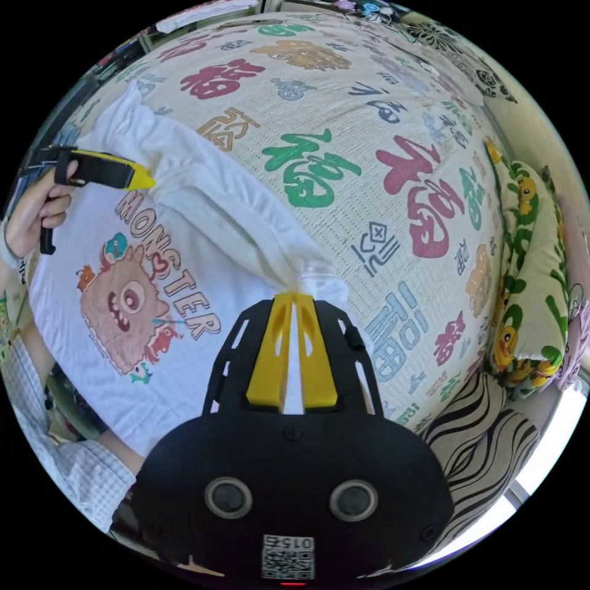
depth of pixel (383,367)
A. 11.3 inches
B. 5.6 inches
A
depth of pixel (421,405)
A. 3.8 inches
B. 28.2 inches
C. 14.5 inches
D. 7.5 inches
C
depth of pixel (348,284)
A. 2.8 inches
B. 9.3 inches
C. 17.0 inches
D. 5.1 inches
B
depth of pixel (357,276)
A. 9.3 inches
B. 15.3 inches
A
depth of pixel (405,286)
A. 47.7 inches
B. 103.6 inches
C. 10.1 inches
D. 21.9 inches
C
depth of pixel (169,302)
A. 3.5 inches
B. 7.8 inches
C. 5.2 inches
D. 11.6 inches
B
